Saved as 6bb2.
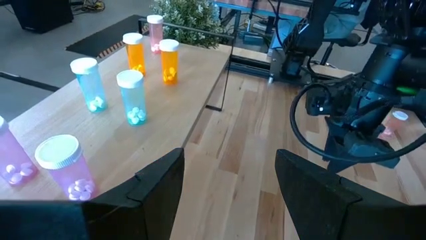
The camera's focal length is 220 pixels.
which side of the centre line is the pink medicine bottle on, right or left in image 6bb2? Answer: Left
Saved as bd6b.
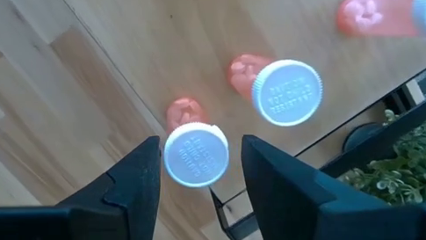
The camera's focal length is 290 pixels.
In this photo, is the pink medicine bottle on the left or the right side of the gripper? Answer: Right
